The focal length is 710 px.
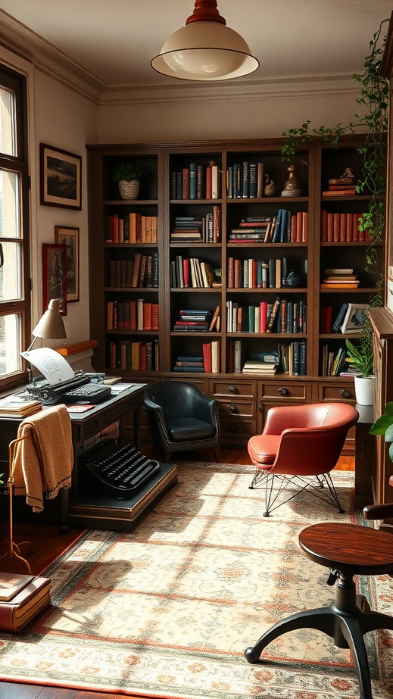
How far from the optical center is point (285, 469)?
446cm

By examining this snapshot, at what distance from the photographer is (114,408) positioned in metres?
4.67

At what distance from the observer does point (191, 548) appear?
4016mm

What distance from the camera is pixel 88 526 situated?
4285 millimetres

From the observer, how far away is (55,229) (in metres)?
5.49

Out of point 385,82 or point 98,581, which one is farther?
point 385,82

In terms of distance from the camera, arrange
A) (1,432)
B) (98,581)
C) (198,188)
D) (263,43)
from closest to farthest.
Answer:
(98,581) → (1,432) → (263,43) → (198,188)

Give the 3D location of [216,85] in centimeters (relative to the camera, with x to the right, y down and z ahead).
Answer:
(17, -224, 602)

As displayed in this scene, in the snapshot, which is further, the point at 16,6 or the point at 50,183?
the point at 50,183

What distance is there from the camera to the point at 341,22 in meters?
4.56

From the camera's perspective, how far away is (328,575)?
370 centimetres

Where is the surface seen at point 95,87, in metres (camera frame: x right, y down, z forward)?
(-0.87, -2.26, 6.12)

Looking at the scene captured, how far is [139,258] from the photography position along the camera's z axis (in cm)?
631

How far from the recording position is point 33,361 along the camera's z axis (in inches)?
176

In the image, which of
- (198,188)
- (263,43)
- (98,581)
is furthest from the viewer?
(198,188)

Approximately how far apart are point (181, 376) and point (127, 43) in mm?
2711

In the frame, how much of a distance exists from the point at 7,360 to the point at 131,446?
1.06 m

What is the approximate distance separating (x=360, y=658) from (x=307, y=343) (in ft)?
11.7

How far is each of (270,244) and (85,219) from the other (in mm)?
1628

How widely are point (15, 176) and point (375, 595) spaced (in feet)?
11.5

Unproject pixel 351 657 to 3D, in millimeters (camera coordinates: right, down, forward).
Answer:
(634, 1258, 2896)

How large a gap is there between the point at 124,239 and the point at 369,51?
2.51m

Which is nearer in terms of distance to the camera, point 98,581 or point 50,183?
point 98,581
